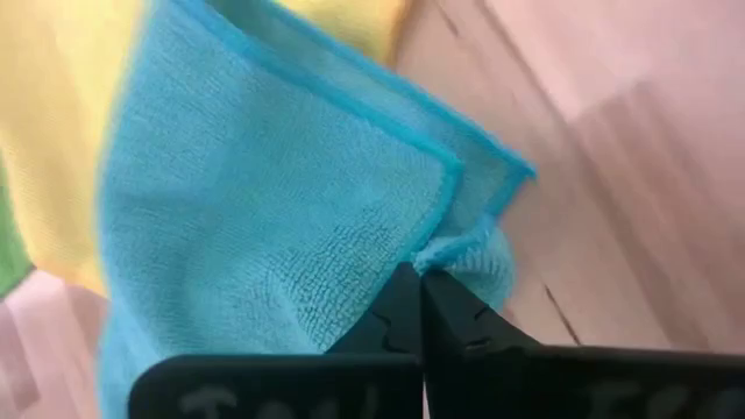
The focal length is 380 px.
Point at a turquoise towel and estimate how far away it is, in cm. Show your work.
Pixel: (298, 176)
Endpoints: (100, 209), (503, 206)
Span in the image = √((503 - 100)² + (209 - 206)²) = 403 px
Actual span ≈ 14.2 cm
Distance from the camera = focal length · actual span / span in the image = 380 · 14.2 / 403 = 13.4 cm
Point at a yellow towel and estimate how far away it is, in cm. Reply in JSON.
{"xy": [68, 38], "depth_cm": 23.2}
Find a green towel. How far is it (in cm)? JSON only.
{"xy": [14, 260], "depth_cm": 28.5}
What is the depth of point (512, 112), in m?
0.124
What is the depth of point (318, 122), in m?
0.134
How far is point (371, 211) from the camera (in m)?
0.128
